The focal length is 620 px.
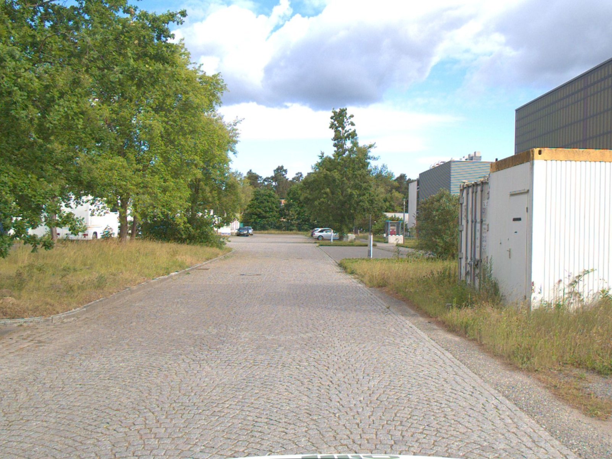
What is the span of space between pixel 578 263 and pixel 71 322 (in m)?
8.42

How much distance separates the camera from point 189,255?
2653cm

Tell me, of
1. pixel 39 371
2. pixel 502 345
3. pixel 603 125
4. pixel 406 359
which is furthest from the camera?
pixel 603 125

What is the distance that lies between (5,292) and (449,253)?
19962mm

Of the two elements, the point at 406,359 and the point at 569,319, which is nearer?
the point at 406,359

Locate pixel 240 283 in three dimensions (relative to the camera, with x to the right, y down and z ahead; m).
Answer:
(-1.79, 1.40, 16.96)

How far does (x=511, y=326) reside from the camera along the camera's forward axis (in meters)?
8.20

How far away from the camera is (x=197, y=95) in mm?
28563

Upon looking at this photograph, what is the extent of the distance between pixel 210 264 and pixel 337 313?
15.8 meters

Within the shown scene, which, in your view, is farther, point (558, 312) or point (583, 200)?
point (583, 200)

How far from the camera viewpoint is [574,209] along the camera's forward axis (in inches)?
400

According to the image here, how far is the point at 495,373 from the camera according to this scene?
258 inches

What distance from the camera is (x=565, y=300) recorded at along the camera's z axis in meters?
10.1

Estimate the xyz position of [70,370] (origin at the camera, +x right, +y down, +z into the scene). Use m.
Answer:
(-2.51, 1.43, 6.64)

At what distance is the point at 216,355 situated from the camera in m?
7.38

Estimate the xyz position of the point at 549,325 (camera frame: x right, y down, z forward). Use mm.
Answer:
(3312, 1247, 8330)

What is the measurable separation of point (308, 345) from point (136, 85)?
7.68 m

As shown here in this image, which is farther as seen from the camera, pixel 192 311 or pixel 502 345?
pixel 192 311

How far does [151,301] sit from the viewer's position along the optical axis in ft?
42.2

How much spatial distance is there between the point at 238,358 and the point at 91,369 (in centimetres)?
162

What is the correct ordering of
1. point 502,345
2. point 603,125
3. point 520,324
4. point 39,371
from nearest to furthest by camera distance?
point 39,371, point 502,345, point 520,324, point 603,125

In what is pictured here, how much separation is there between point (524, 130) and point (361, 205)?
22.0 metres

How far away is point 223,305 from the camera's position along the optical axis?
1214 centimetres
